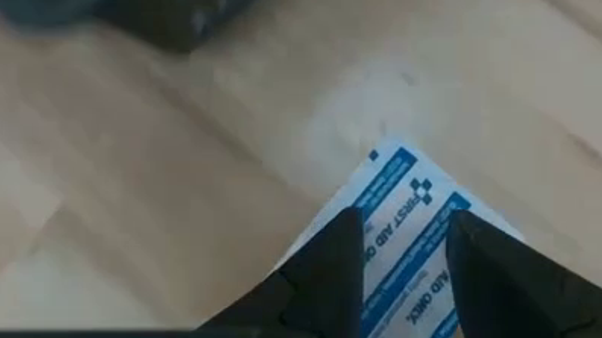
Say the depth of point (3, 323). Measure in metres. 0.098 metres.
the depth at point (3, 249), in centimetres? 9.9 centimetres.
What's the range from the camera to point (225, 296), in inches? 3.5 inches.
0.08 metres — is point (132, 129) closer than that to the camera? Nope.
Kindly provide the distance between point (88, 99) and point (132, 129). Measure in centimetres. 1.2 centimetres.
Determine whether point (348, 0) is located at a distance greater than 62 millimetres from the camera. Yep.
